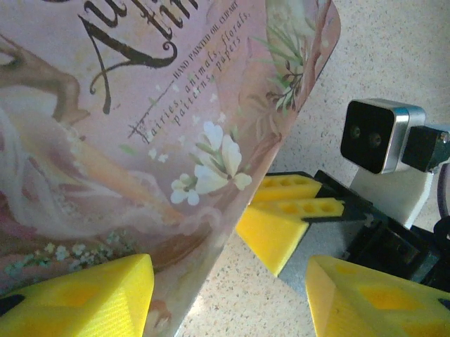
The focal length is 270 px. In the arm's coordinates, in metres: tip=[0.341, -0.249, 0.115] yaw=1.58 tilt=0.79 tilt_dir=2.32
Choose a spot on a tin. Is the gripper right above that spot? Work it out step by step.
Tin: at (141, 140)
Spot straight below the gripper: (201, 255)
Error right in the image ≈ -0.025 m
Error up in the image ≈ 0.044 m
Image right, in the arm's axes = (cos(yaw), sin(yaw)) = (cos(1.58), sin(1.58)) = (-0.009, 1.000)
Image up, in the arm's axes = (-sin(yaw), cos(yaw)) = (-1.000, -0.009)
Move = error right · image right + error up · image up = -0.025 · (-0.009, 1.000) + 0.044 · (-1.000, -0.009) = (-0.044, -0.025) m
Goal = tip + move = (0.341, -0.249) + (-0.044, -0.025) = (0.297, -0.274) m
Length of the move = √((-0.044)² + (-0.025)²) = 0.051 m
Lined up (within 0.02 m)? 0.051 ≥ 0.02, so no
